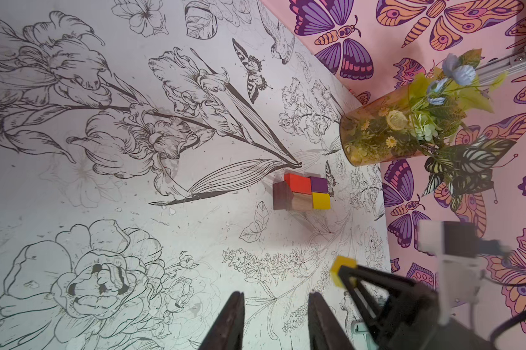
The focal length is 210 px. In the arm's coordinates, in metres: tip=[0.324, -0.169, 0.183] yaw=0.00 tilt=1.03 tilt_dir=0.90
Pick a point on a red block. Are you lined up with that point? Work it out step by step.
Red block: at (299, 183)
Going straight down, the gripper lands at: (152, 273)
Error right in the image ≈ 0.217 m
Error up in the image ≈ 0.127 m
Image right, in the arm's axes = (cos(yaw), sin(yaw)) = (cos(0.00), sin(0.00)) = (1.000, 0.000)
Image up, in the arm's axes = (-sin(yaw), cos(yaw)) = (0.000, 1.000)
Move = error right × image right + error up × image up = 0.217 × (1.000, 0.000) + 0.127 × (0.000, 1.000) = (0.217, 0.127) m
Goal = tip + move = (0.324, -0.169) + (0.217, 0.127) = (0.541, -0.042) m
Length of the move = √(0.217² + 0.127²) = 0.251 m
Lined up (within 0.02 m)? 0.251 ≥ 0.02, so no
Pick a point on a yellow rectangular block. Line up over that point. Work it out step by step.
Yellow rectangular block: at (320, 197)
Going straight down, the gripper lands at: (152, 273)
Error right in the image ≈ 0.283 m
Error up in the image ≈ 0.111 m
Image right, in the arm's axes = (cos(yaw), sin(yaw)) = (cos(0.00), sin(0.00)) = (1.000, 0.000)
Image up, in the arm's axes = (-sin(yaw), cos(yaw)) = (0.000, 1.000)
Move = error right × image right + error up × image up = 0.283 × (1.000, 0.000) + 0.111 × (0.000, 1.000) = (0.283, 0.111) m
Goal = tip + move = (0.324, -0.169) + (0.283, 0.111) = (0.607, -0.058) m
Length of the move = √(0.283² + 0.111²) = 0.304 m
Lined up to begin with (within 0.02 m)? 0.304 ≥ 0.02, so no
